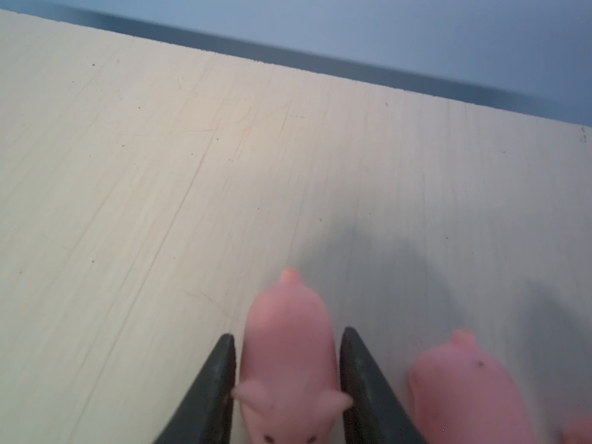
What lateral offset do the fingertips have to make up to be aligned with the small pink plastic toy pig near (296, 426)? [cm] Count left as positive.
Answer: -0.5
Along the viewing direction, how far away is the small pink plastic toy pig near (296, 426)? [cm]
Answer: 7.2
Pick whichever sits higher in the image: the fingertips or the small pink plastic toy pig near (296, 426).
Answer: the fingertips
